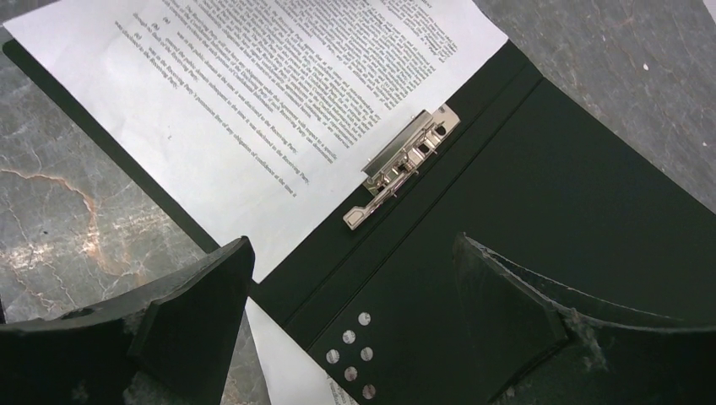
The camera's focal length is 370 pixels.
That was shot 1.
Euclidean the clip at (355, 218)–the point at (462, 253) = 4.3 inches
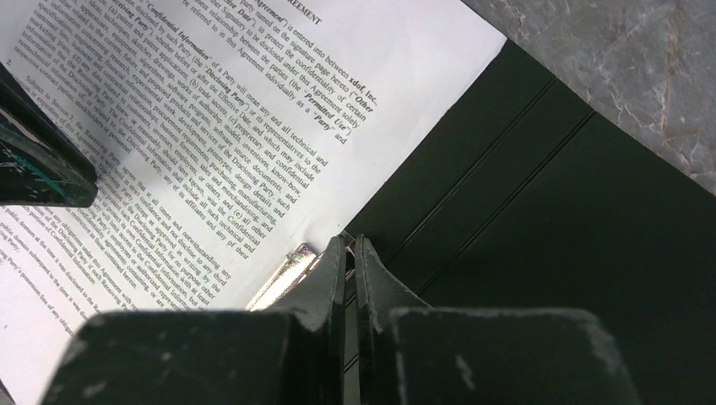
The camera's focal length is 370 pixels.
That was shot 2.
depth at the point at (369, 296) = 3.4 inches
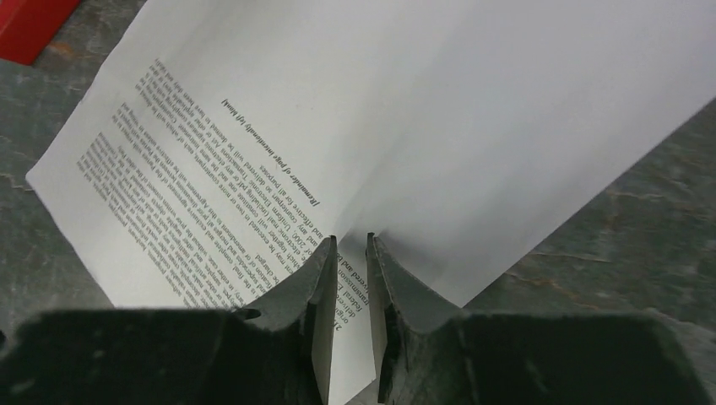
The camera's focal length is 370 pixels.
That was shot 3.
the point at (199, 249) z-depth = 7.0 inches
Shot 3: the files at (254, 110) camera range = 6.6 inches
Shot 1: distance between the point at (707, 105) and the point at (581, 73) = 6.5 inches
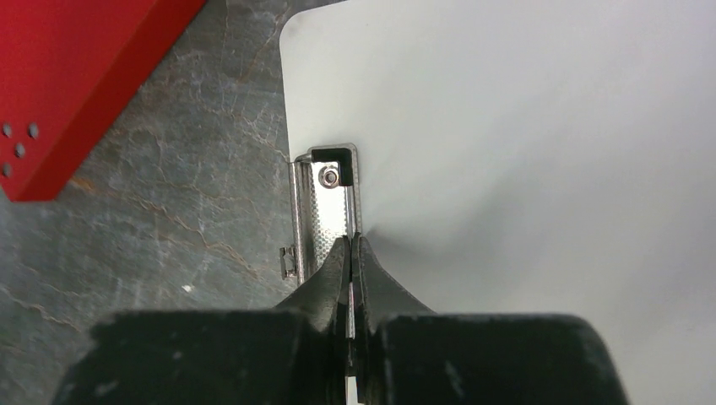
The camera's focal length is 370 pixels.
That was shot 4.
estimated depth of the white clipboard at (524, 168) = 5.3 inches
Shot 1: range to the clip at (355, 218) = 9.4 inches
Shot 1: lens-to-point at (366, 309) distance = 9.2 inches
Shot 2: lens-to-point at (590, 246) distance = 5.7 inches
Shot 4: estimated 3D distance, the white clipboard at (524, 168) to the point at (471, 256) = 1.5 inches
